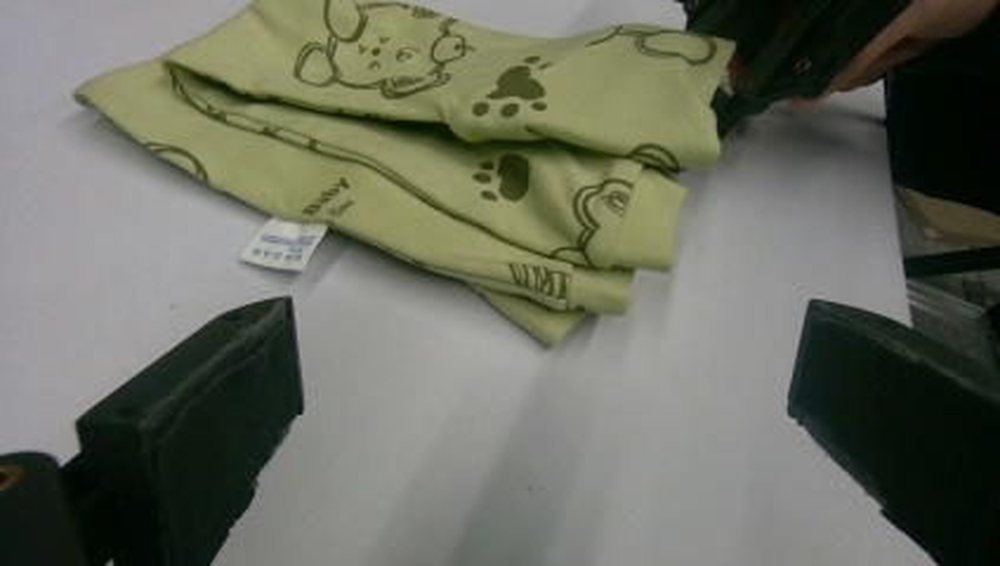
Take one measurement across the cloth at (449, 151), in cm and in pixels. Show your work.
Actual span ≈ 22.4 cm
Edges: (100, 112), (674, 176)
Apparent span = sqrt((674 - 100)^2 + (176 - 112)^2) = 578 px
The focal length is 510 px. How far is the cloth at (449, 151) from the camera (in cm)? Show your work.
Distance = focal length * actual span / apparent span = 510 * 22.4 / 578 = 19.8 cm
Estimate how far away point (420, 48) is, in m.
0.247
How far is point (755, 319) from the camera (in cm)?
20.7
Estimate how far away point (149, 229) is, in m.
0.180
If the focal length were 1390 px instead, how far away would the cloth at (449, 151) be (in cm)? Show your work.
Distance = focal length * actual span / apparent span = 1390 * 22.4 / 578 = 53.9 cm
